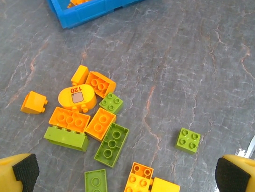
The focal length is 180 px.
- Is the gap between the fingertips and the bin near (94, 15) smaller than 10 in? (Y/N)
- N
